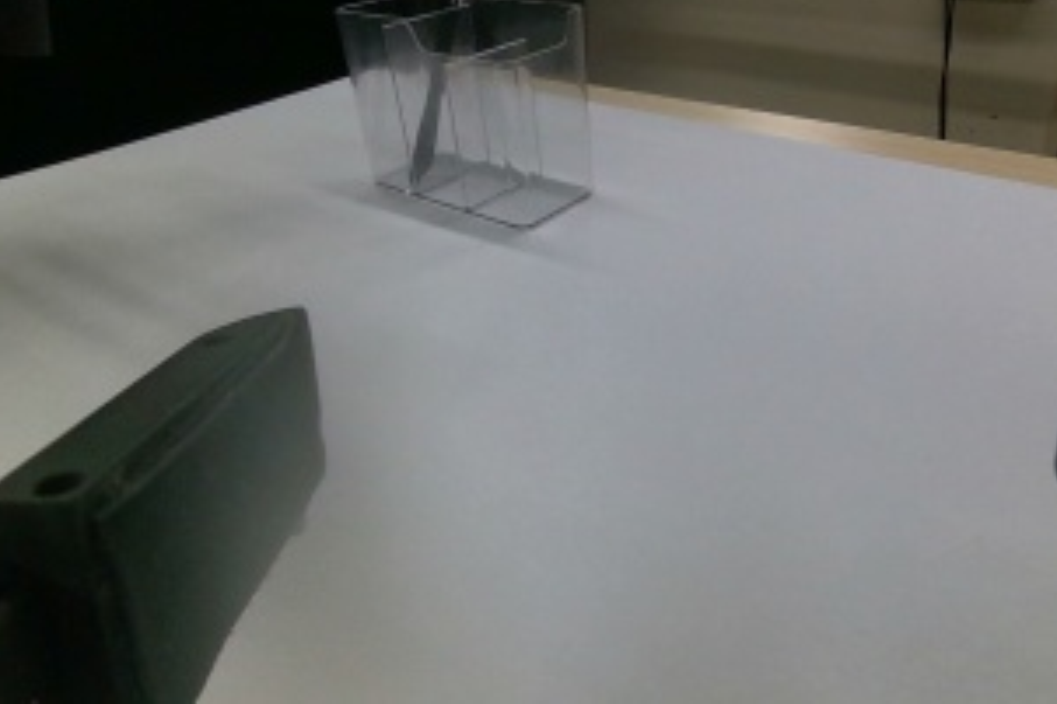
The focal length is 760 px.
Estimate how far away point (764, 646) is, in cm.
18.1
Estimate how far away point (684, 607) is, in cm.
19.2
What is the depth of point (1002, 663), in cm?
17.3
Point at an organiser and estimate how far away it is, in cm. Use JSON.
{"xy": [467, 68], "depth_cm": 35.4}
